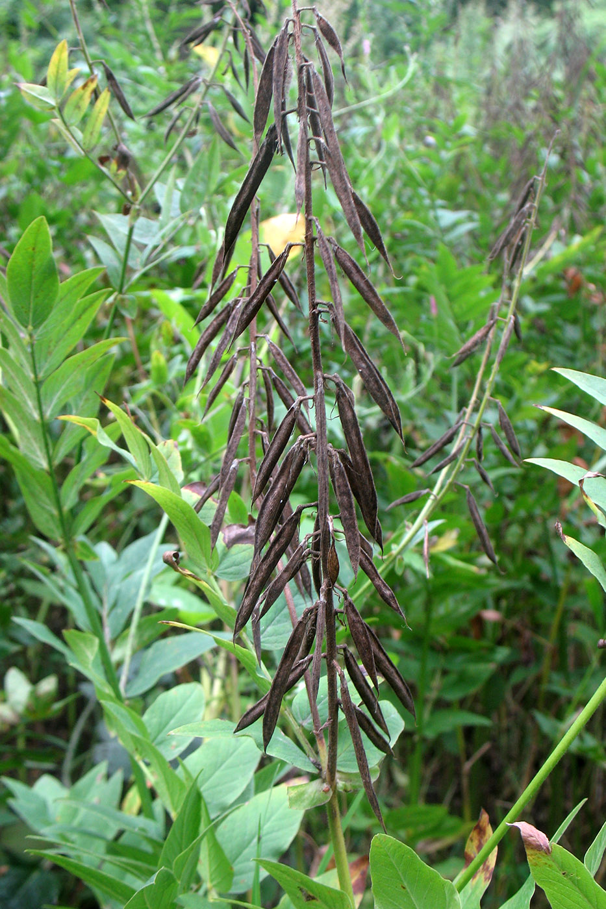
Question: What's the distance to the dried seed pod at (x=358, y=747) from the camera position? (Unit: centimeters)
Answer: 32.2 centimeters

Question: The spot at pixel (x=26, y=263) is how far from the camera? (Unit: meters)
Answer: 0.418 meters

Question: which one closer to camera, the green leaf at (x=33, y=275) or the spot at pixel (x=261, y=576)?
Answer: the spot at pixel (x=261, y=576)

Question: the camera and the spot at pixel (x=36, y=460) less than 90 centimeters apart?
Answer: yes

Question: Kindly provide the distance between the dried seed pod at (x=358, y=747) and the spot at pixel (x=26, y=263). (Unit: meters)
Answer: 0.219 meters

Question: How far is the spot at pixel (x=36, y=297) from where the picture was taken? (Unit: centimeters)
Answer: 43.0 centimeters

